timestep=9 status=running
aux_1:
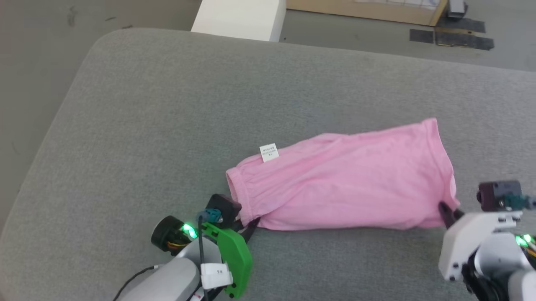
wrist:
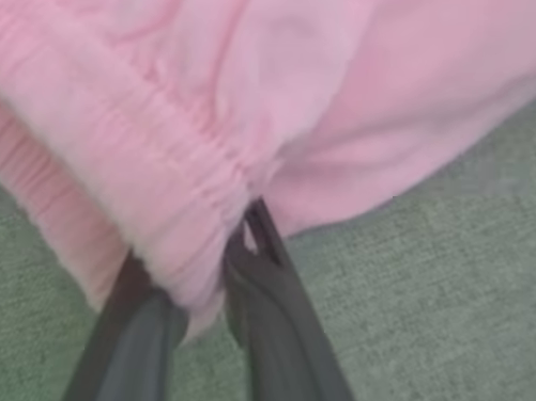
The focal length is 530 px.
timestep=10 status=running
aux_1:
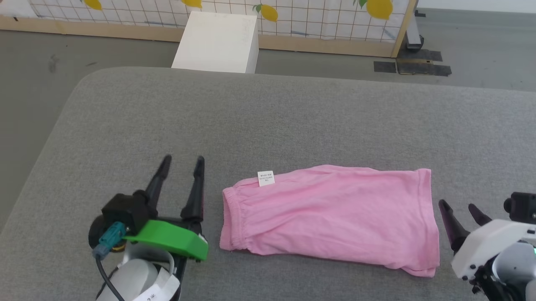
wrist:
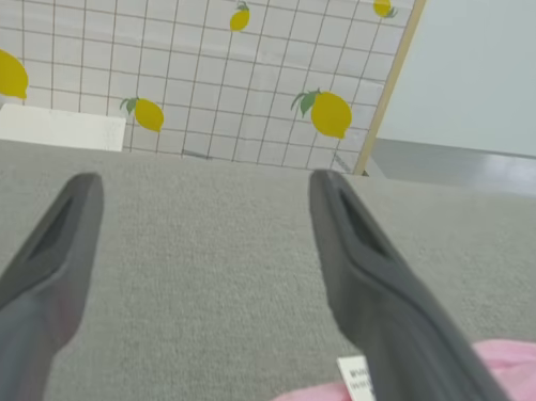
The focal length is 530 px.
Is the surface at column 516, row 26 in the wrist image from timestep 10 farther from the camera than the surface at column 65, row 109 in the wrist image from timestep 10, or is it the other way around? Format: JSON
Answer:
{"estimate": "surface at column 516, row 26 in the wrist image from timestep 10"}
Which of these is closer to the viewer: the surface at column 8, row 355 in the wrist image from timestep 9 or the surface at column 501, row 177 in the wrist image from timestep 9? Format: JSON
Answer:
{"estimate": "surface at column 8, row 355 in the wrist image from timestep 9"}
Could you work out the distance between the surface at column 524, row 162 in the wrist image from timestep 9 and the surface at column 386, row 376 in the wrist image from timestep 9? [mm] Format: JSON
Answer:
{"estimate_mm": 64}
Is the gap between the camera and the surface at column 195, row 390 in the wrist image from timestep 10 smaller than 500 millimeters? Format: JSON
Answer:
{"estimate": true}
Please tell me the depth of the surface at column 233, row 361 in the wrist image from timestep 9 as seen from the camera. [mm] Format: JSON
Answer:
{"estimate_mm": 116}
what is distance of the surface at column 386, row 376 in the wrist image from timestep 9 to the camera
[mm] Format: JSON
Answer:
{"estimate_mm": 124}
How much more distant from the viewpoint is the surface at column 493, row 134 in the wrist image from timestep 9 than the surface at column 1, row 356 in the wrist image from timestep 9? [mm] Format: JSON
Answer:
{"estimate_mm": 38}
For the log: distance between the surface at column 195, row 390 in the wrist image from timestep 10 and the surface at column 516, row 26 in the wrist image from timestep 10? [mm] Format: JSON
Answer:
{"estimate_mm": 1102}
